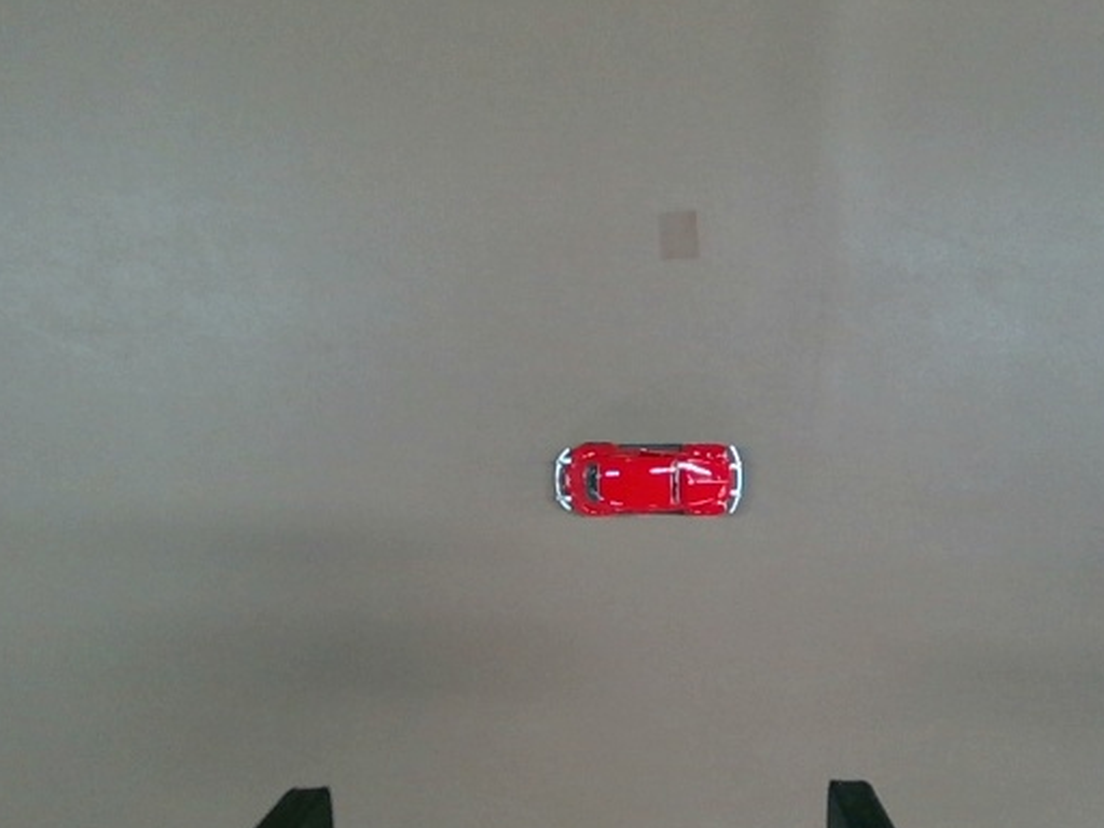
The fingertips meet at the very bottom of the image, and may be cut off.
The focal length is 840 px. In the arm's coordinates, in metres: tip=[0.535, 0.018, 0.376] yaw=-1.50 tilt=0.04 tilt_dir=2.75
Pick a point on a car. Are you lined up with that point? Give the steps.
Car: at (604, 479)
Going straight down, the gripper lands at: (631, 515)
Offset right in the picture ≈ -0.015 m
Offset up in the picture ≈ 0.022 m
Picture right, in the arm's axes = (cos(yaw), sin(yaw)) = (cos(-1.50), sin(-1.50)) = (0.071, -0.997)
Picture up, in the arm's axes = (-sin(yaw), cos(yaw)) = (0.997, 0.071)
Move = offset right × picture right + offset up × picture up = -0.015 × (0.071, -0.997) + 0.022 × (0.997, 0.071) = (0.021, 0.017) m
Target = tip + move = (0.535, 0.018) + (0.021, 0.017) = (0.556, 0.035) m
Length of the move = √(0.021² + 0.017²) = 0.027 m
Lined up (within 0.02 m)? 0.027 ≥ 0.02, so no
